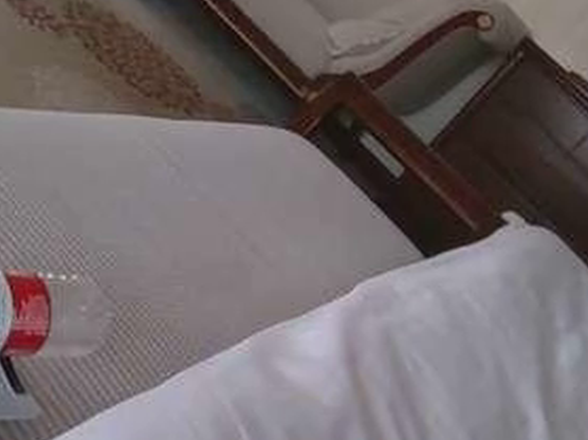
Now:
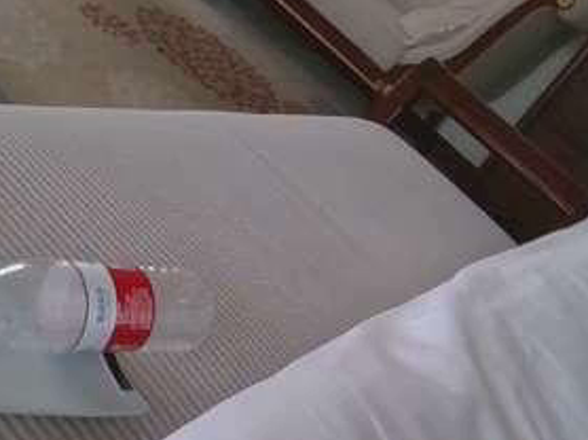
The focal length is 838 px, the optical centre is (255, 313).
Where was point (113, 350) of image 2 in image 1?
[8, 354]
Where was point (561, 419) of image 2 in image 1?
[431, 433]
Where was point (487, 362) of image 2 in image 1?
[366, 377]
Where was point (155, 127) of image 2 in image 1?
[68, 131]
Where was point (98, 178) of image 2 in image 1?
[6, 180]
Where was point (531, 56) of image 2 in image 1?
[452, 72]
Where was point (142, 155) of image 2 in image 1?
[53, 158]
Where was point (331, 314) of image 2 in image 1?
[233, 322]
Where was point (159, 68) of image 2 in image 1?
[85, 64]
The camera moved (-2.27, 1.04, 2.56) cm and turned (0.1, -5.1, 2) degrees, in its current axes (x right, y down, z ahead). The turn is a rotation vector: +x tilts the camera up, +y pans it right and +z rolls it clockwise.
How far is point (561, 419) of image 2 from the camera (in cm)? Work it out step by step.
Same point in image 1: (431, 433)
Lens distortion: small
With the camera's turn undone = (431, 433) rotated by (-0.1, 5.1, -2) degrees = (515, 430)
Shift in x = 515 - 561 = -46 px
Pixels from centre = 515 - 255 = 260 px
Depth = (focal length * move right - pixels from centre * move ahead) / shift = (838 * (-2.27) - 260 * 2.56) / (-46) = (-1902.26 - 665.6) / (-46) = -2567.86 / (-46) = 55.8 cm
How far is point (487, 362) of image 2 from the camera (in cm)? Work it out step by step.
Same point in image 1: (366, 377)
Lens distortion: small
With the camera's turn undone = (366, 377) rotated by (-0.1, 5.1, -2) degrees = (445, 374)
Shift in x = 445 - 487 = -42 px
Pixels from centre = 445 - 255 = 190 px
Depth = (focal length * move right - pixels from centre * move ahead) / shift = (838 * (-2.27) - 190 * 2.56) / (-42) = (-1902.26 - 486.4) / (-42) = -2388.66 / (-42) = 56.9 cm
